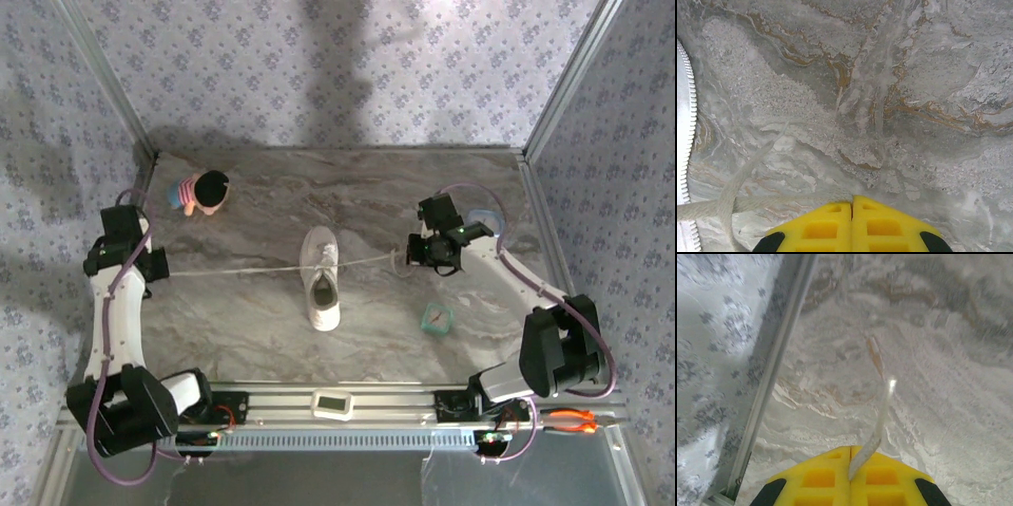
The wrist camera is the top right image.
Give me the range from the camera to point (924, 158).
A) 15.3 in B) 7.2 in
B
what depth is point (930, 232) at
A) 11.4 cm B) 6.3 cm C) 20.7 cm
B
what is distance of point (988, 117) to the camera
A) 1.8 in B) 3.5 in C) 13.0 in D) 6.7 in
D
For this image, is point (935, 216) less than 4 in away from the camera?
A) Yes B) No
B
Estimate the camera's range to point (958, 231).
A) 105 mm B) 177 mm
B
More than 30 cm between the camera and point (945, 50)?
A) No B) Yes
A
